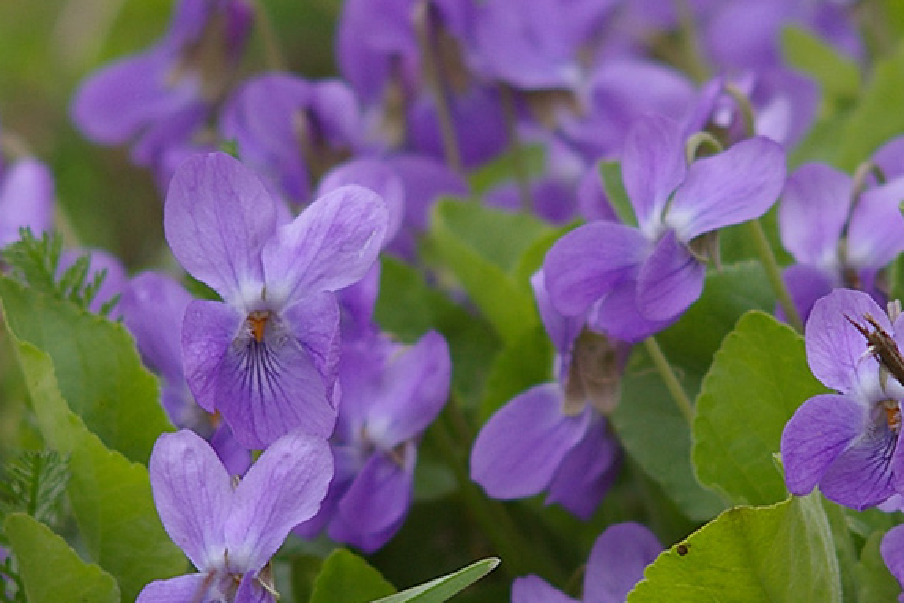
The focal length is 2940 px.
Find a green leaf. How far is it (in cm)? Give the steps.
Pixel: (95, 429)
Edge pixels: (48, 295), (150, 581)
Size in pixels = sqrt((150 - 48)^2 + (581 - 295)^2) = 304 px
Physical size ≈ 2.5 cm
Distance from the camera = focal length * physical size / size in pixels = 2940 * 2.5 / 304 = 24.2 cm
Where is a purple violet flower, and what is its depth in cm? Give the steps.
Pixel: (265, 295)
Edge pixels: (252, 170), (274, 440)
Size in pixels = sqrt((274 - 252)^2 + (440 - 170)^2) = 271 px
Physical size ≈ 2.0 cm
Distance from the camera = focal length * physical size / size in pixels = 2940 * 2.0 / 271 = 21.7 cm
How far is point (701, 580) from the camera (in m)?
0.218
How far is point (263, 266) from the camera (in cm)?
22.0
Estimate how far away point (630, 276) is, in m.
0.229
